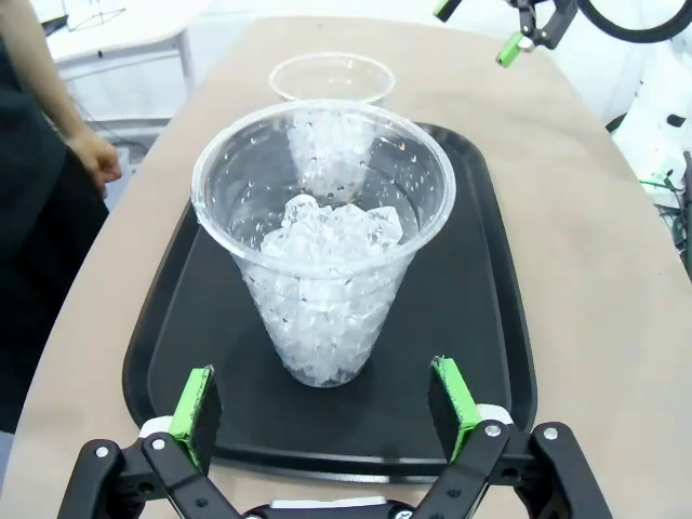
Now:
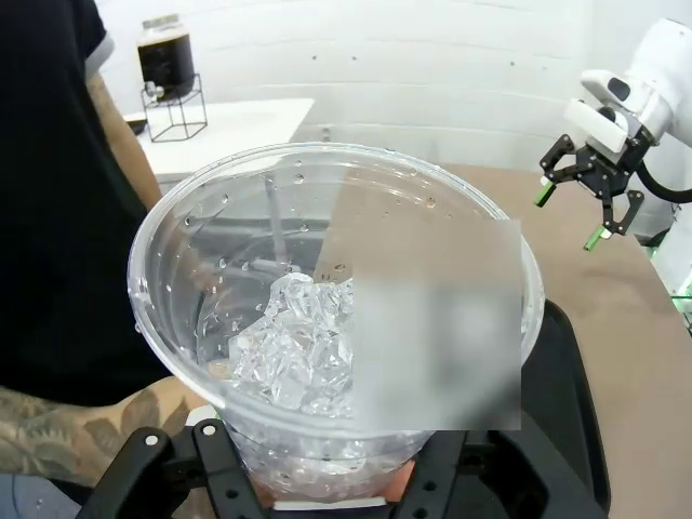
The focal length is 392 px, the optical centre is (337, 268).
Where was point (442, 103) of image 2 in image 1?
out of view
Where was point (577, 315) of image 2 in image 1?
[500, 157]
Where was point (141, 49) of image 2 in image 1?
out of view
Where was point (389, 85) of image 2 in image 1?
out of view
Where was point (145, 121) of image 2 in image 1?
[67, 16]
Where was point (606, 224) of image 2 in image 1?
[524, 30]
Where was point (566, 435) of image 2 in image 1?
[463, 292]
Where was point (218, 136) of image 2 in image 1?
[131, 17]
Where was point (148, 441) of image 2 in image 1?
on the gripper
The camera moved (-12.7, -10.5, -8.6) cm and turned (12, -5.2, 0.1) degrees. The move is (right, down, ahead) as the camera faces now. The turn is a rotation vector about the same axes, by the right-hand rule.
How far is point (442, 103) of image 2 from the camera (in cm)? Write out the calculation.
In image 1: out of view, so can't triangulate
Depth ~ 153.1 cm
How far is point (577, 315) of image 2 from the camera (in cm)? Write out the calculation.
In image 1: (500, 157)
Lens distortion: too large to triangulate
Depth ~ 47.4 cm
